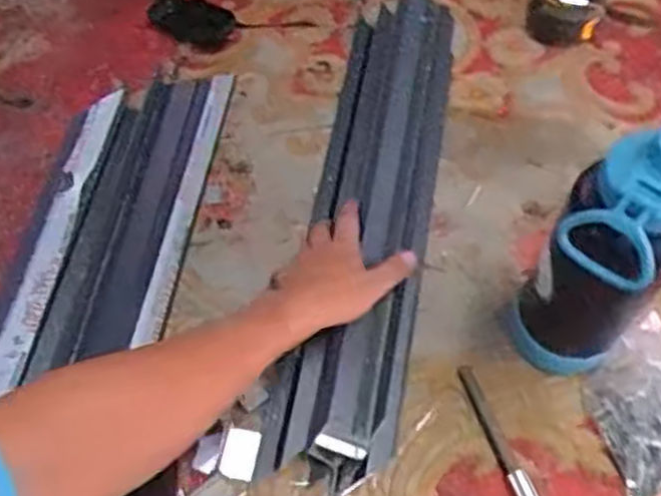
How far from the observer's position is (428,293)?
0.737 meters

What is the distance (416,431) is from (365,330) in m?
0.108

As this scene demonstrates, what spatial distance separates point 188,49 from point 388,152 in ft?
1.037

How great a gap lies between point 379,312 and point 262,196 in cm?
22.3

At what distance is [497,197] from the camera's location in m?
0.794

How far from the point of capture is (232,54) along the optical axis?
89.6cm

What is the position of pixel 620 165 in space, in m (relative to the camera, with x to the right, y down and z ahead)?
(0.186, -0.053, 0.485)

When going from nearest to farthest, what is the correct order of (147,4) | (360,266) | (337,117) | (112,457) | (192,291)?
(112,457) → (360,266) → (192,291) → (337,117) → (147,4)

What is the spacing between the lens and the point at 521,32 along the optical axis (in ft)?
2.898

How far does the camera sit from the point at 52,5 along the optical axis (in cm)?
95.5

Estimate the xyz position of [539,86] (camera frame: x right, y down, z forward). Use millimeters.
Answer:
(241, -187, 861)

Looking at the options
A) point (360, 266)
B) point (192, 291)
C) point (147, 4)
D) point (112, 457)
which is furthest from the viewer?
point (147, 4)

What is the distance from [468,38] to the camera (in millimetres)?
888

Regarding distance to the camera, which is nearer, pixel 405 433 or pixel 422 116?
pixel 405 433

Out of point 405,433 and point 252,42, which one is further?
point 252,42

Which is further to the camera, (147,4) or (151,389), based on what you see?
(147,4)

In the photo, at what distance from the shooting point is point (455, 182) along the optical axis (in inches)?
31.42

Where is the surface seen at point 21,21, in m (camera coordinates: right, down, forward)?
(-0.405, -0.297, 0.937)

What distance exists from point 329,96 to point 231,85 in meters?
0.115

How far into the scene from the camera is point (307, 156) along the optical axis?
822 mm

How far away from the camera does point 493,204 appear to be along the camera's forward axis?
79.0cm

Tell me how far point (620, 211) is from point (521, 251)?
291 millimetres

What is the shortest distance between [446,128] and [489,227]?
0.425 ft
